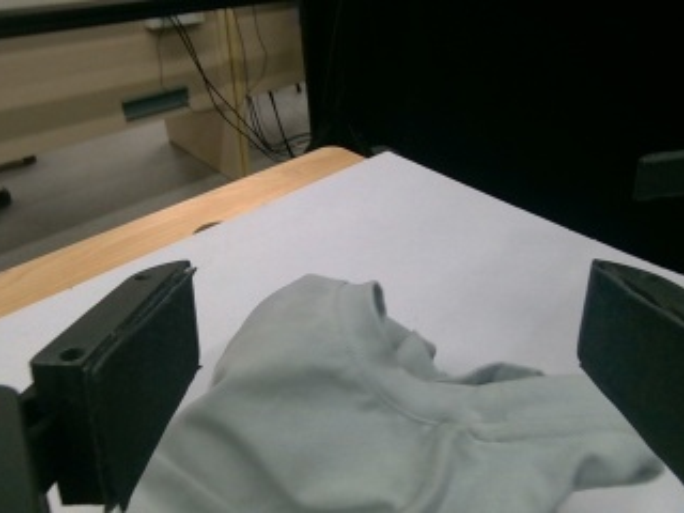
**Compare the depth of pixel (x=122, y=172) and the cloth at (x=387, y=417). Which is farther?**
pixel (x=122, y=172)

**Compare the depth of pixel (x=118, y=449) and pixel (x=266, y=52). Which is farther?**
pixel (x=266, y=52)

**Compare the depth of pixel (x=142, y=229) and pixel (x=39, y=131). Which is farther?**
pixel (x=39, y=131)

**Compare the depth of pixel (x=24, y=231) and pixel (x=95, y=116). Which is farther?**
pixel (x=24, y=231)

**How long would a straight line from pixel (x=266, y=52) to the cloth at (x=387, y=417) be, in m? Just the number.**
1.53

